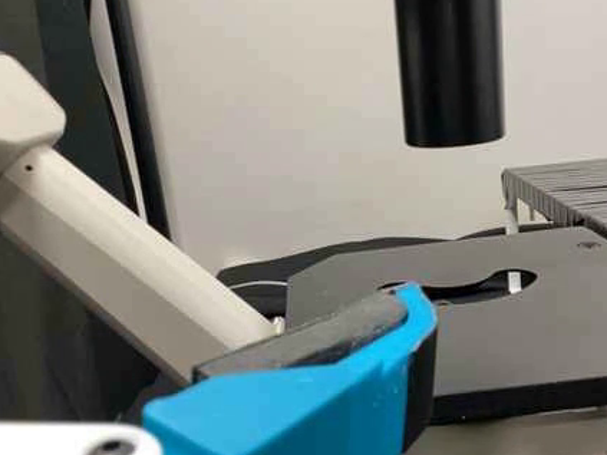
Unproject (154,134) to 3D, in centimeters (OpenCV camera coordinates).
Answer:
(-25.4, -15.9, 111.4)

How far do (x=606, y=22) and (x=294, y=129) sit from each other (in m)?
0.527

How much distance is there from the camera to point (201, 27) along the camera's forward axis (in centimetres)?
106.3

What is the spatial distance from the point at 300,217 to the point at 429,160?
0.800ft

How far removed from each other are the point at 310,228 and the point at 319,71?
0.271 meters

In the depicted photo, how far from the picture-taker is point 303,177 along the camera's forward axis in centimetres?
111.1

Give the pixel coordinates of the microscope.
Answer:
[554,322]

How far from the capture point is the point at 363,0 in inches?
40.68

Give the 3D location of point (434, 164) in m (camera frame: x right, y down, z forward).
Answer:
(0.222, -0.107, 1.086)

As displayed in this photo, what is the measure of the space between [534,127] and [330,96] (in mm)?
341

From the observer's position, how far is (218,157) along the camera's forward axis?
1.113 metres

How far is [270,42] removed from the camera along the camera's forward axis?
1.060 meters

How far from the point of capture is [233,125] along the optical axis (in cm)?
109.8

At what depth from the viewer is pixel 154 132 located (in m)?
1.113

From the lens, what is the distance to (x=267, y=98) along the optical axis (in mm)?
1082
